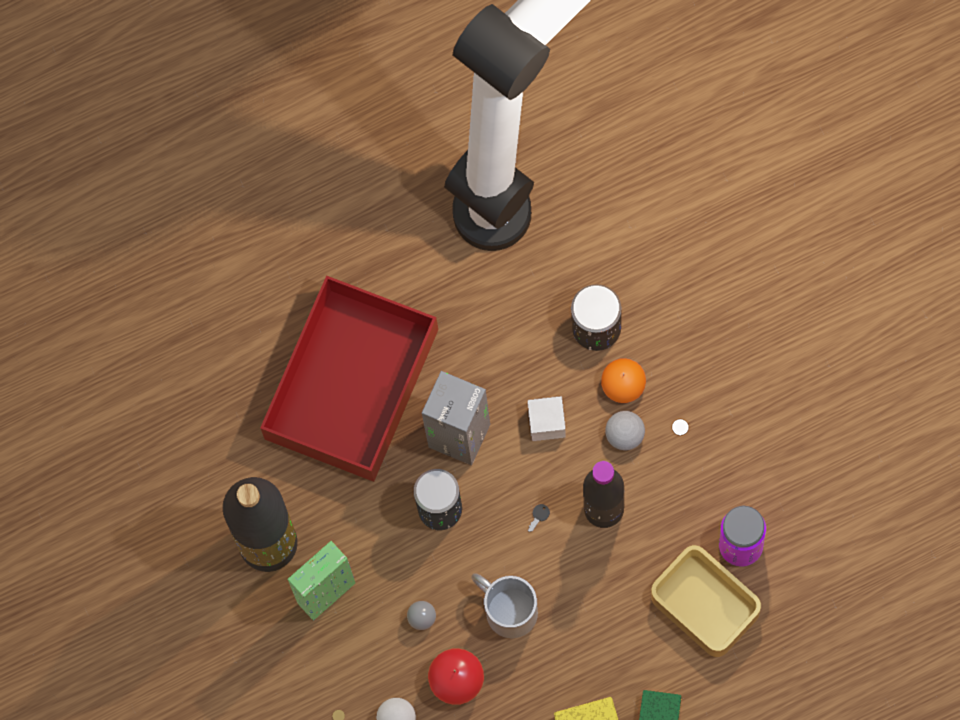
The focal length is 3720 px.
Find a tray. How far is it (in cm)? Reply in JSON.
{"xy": [705, 601], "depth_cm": 547.2}
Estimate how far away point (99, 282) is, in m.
5.64
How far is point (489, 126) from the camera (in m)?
5.23
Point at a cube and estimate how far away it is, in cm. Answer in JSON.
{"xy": [546, 418], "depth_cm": 550.7}
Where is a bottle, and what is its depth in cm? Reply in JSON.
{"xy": [603, 495], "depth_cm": 535.3}
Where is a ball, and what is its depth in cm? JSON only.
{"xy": [625, 430], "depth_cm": 548.9}
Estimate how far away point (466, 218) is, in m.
5.61
